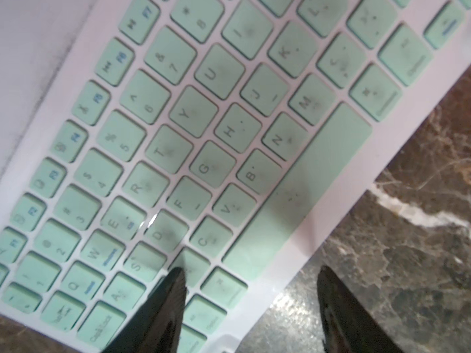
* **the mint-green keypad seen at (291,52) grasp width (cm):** 1.5
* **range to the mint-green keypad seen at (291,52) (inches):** 3.4
